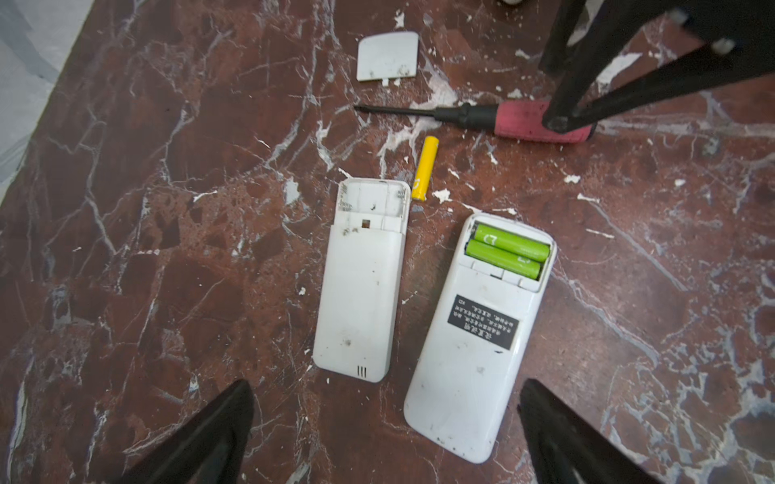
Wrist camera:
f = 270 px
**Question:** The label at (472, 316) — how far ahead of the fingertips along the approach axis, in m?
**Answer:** Looks like 0.065 m.

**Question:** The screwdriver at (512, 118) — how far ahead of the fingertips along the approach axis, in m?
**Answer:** Looks like 0.124 m.

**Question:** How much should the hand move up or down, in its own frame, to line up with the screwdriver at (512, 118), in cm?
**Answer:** For the arm to point straight at the screwdriver at (512, 118), its up/down shift in the gripper's frame is 7.5 cm up.

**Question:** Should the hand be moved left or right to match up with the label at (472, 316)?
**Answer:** Right, as far as I can tell.

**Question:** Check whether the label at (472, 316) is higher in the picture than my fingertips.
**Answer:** Yes.

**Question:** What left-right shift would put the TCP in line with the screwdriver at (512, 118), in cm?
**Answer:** 8.2 cm right to line up with the screwdriver at (512, 118).

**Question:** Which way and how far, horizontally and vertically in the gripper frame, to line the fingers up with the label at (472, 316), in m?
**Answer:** Aligning the claw with the label at (472, 316) in the end effector's frame takes 0.053 m right and 0.024 m down.

